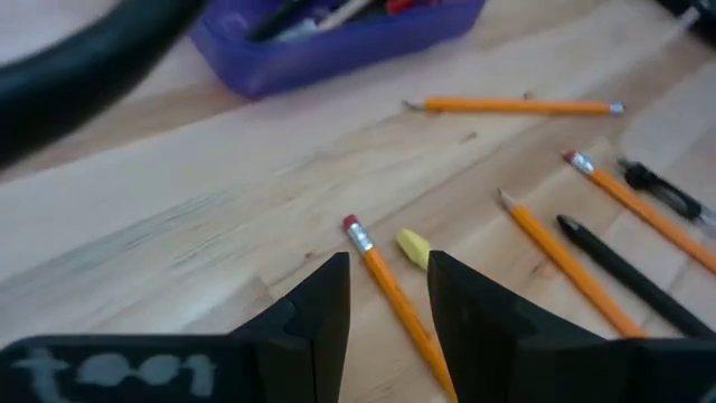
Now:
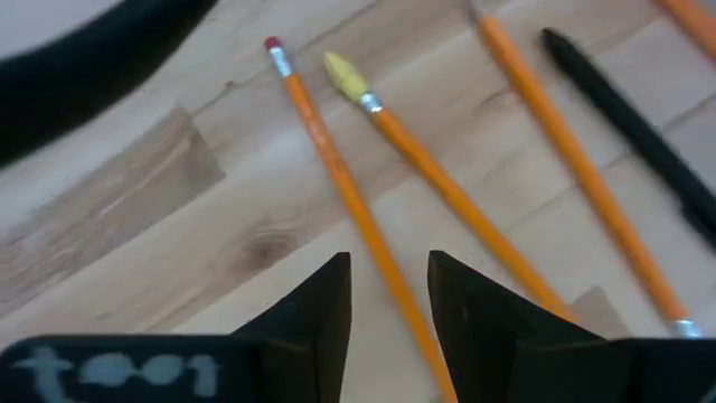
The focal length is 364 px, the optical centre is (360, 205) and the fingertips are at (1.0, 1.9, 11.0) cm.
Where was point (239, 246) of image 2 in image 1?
out of view
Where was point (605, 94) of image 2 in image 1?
[614, 260]
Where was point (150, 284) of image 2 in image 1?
out of view
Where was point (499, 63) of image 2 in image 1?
[533, 240]
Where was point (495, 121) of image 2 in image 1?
[544, 288]
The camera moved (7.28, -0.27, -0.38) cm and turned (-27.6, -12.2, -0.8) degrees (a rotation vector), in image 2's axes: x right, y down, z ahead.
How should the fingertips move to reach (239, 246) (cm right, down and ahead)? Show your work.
Same point in image 1: out of view, so can't triangulate
Estimated depth ≈ 16.2 cm
Right of the camera = (x - centre x) × depth / focal length = (239 - 360) × 16.2 / 364 = -5.4 cm
Down from the camera = (y - centre y) × depth / focal length = (246 - 205) × 16.2 / 364 = 1.8 cm
From the fingertips = (right, down, depth) - fingertips = (-5.4, 1.8, 16.2) - (1.0, 1.9, 11.0) = (-6.4, -0.1, 5.2) cm
Between the fingers? no
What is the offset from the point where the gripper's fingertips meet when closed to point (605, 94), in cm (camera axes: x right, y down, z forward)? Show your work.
Same point in image 1: (614, 260)
Lens distortion: small
Corrected for the turn = (614, 260) rotated by (27.6, 12.2, 0.8) degrees = (770, 77)
Shift in x = 770 - 605 = 165 px
Pixels from centre = 770 - 360 = 410 px
Depth = (focal length × move right - pixels from centre × move ahead) / shift = (364 × 7.28 - 410 × (-0.38)) / 165 = (2649.92 - (-155.8)) / 165 = 2805.72 / 165 = 17.0 cm
Right of the camera ≈ 11.6 cm
Down from the camera ≈ -5.2 cm
From the fingertips = (right, down, depth) - fingertips = (11.6, -5.2, 17.0) - (1.0, 1.9, 11.0) = (10.6, -7.1, 6.0) cm
Between the fingers? no
